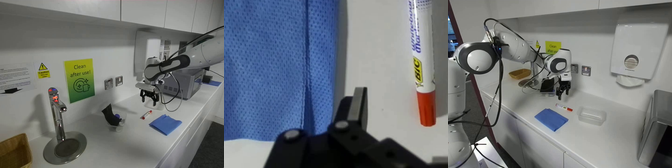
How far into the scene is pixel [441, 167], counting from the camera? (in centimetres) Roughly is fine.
about 9cm
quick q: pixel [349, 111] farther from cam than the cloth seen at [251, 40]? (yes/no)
no
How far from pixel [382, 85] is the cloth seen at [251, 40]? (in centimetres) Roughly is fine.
about 12cm
